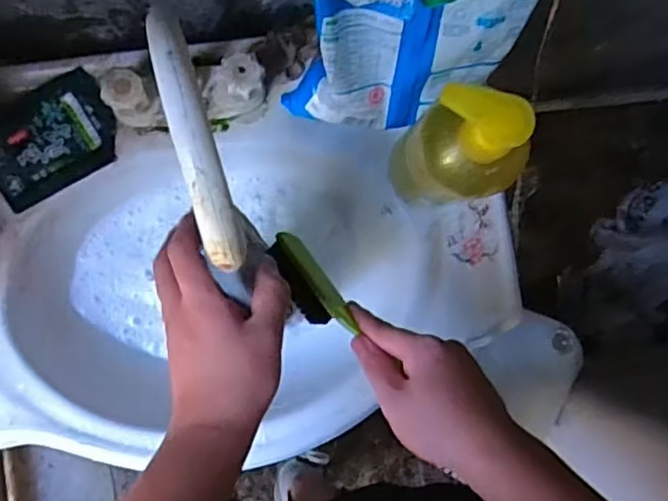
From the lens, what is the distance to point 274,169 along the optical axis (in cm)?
70.6

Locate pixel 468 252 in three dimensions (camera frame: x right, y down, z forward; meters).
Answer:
(0.137, 0.002, 0.657)

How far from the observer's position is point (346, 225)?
0.711 meters

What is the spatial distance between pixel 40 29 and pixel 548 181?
3.341ft

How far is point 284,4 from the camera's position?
604 millimetres

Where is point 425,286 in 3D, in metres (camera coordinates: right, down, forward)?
(0.092, 0.036, 0.655)

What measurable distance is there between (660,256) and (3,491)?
137.6 centimetres

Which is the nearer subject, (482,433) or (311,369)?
(482,433)

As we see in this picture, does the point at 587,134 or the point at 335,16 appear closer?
the point at 335,16

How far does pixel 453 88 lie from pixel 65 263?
1.471 ft

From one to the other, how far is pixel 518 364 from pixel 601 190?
46.1 centimetres

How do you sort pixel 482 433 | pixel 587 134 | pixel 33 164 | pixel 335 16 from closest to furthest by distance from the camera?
pixel 482 433
pixel 335 16
pixel 33 164
pixel 587 134

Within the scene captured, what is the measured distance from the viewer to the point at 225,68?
0.571 m

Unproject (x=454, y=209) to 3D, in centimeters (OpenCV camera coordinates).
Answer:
(12.1, -4.1, 65.3)

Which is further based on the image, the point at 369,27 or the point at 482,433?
the point at 369,27

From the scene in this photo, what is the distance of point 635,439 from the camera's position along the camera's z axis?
104.4cm

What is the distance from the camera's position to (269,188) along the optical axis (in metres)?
0.710

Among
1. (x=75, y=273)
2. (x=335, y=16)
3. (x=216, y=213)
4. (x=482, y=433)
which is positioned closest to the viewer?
(x=216, y=213)

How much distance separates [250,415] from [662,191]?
1.214m

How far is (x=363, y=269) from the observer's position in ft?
2.321

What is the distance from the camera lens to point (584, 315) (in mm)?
1445

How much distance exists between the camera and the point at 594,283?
1400 millimetres

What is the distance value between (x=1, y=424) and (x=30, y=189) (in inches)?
8.49
